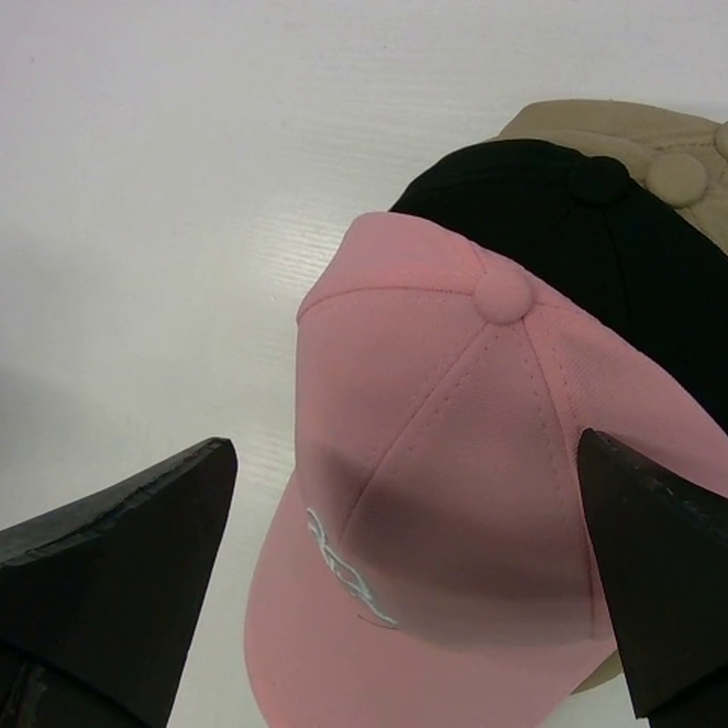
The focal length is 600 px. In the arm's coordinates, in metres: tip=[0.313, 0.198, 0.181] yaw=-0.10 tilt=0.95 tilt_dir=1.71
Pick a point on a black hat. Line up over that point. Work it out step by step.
Black hat: pixel (666, 304)
Going straight down, the gripper lands at: (427, 439)
Offset right in the image ≈ 0.064 m
Offset up in the image ≈ 0.038 m
Image right, in the arm's axes = (cos(yaw), sin(yaw)) = (cos(-0.10), sin(-0.10)) = (0.995, -0.100)
Image up, in the arm's axes = (-sin(yaw), cos(yaw)) = (0.100, 0.995)
Move = offset right × image right + offset up × image up = 0.064 × (0.995, -0.100) + 0.038 × (0.100, 0.995) = (0.067, 0.031) m
Goal = tip + move = (0.313, 0.198) + (0.067, 0.031) = (0.380, 0.229) m
Distance to move = √(0.067² + 0.031²) = 0.074 m
Lined up to begin with (within 0.02 m)? 0.074 ≥ 0.02, so no
